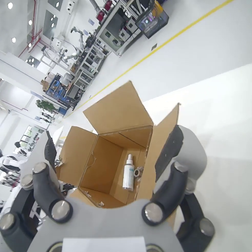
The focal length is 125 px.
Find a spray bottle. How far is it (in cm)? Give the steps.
Position in the image: (128, 173)
Edge pixels: (127, 190), (129, 153)
Apparent span = sqrt((129 - 127)^2 + (190 - 153)^2) = 37 px
True span: about 13.9 cm
Depth = focal length * true span / apparent span = 125 * 13.9 / 37 = 47.0 cm
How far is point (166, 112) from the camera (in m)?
0.498
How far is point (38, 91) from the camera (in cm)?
606.7
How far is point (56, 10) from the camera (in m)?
6.359
